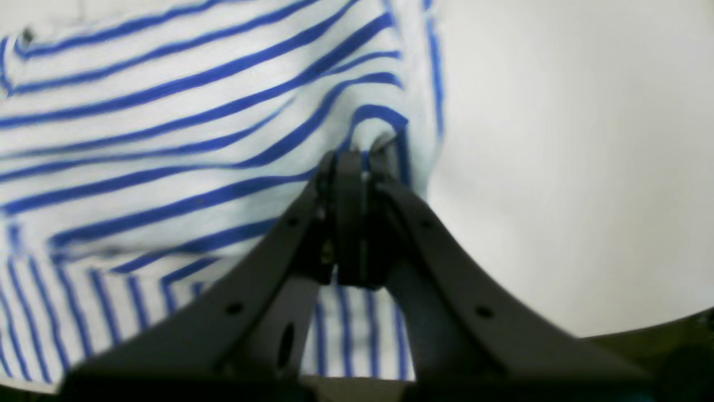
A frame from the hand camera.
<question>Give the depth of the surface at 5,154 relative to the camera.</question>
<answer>About 6.4 in from the camera.</answer>
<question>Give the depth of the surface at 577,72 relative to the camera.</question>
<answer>About 7.2 in from the camera.</answer>
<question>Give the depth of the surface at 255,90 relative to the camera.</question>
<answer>About 6.4 in from the camera.</answer>
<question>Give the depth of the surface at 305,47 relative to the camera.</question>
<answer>About 6.7 in from the camera.</answer>
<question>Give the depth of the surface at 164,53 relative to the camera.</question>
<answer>About 6.3 in from the camera.</answer>
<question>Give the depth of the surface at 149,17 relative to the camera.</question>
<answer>About 6.5 in from the camera.</answer>
